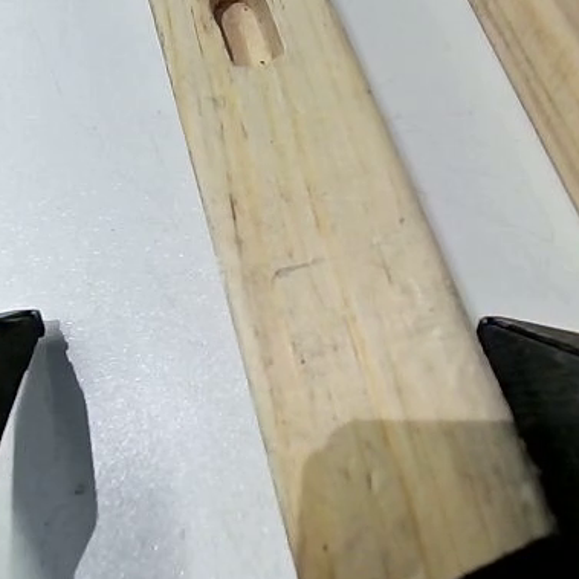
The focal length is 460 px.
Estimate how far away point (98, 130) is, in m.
0.117
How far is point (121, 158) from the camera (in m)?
0.114
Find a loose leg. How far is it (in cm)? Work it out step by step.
Location: (316, 298)
Edge pixels: (223, 279), (429, 226)
Span in pixels = √((429 - 223)² + (279 - 226)²) = 213 px
True span ≈ 3.6 cm
Depth = focal length · true span / span in pixels = 460 · 3.6 / 213 = 7.8 cm
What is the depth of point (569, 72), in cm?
11.7
